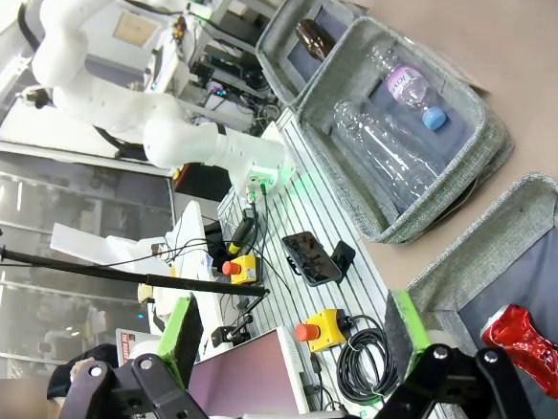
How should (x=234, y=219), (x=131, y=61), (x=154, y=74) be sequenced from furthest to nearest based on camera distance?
1. (x=131, y=61)
2. (x=154, y=74)
3. (x=234, y=219)

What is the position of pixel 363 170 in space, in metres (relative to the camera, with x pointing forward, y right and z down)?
(0.549, 0.136, -0.063)

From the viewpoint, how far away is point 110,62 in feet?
16.09

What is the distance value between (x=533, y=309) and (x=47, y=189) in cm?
371.7

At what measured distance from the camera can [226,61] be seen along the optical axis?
2.31 meters

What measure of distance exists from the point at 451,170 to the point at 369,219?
0.463 ft

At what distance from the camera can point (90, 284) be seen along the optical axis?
2569 millimetres

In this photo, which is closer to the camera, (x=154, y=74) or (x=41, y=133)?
(x=154, y=74)

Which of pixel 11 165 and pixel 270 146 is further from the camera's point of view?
pixel 11 165

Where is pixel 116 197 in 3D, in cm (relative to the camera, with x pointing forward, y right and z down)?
(342.9, -172.8, -12.9)

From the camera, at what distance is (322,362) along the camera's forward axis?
0.72 metres

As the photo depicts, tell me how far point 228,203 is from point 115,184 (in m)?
2.79

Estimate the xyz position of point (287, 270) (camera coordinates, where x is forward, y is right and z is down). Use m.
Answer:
(0.898, 0.022, 0.158)

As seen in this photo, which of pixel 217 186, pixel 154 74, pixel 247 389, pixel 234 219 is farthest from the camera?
pixel 154 74

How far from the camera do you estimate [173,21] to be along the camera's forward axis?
7.767 ft

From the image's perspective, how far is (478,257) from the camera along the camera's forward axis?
1.185ft

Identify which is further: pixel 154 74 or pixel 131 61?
pixel 131 61

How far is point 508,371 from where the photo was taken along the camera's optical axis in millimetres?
83

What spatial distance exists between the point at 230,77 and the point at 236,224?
62.91 inches

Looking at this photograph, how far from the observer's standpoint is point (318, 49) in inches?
26.24

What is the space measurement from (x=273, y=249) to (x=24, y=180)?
3145 millimetres

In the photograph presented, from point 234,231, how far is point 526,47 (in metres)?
0.95

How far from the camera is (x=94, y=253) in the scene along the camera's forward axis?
1.05 m
